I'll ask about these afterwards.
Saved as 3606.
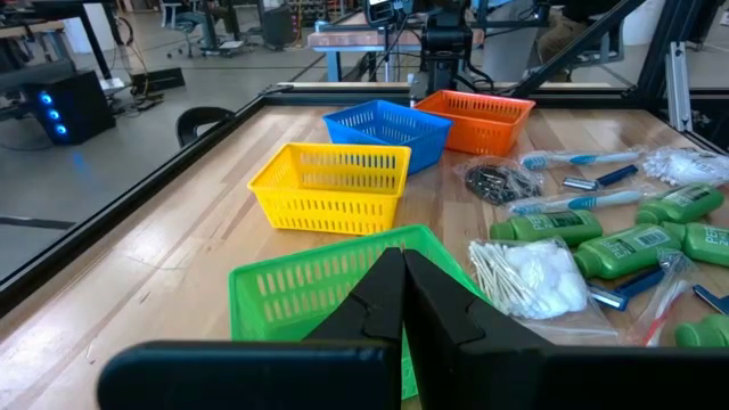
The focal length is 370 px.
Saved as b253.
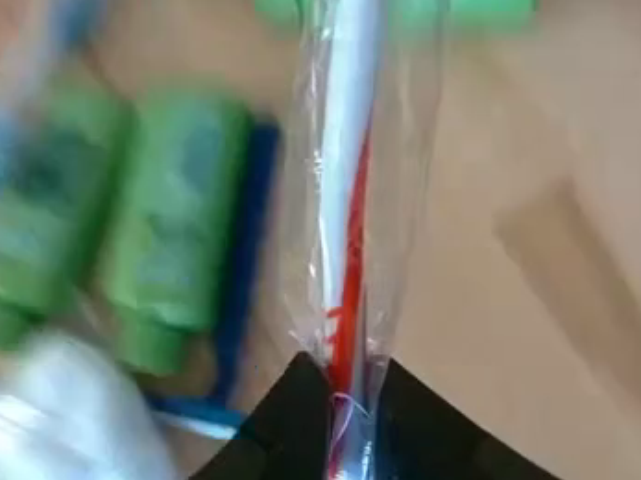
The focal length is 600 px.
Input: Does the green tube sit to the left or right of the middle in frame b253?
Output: left
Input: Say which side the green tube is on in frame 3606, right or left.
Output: right
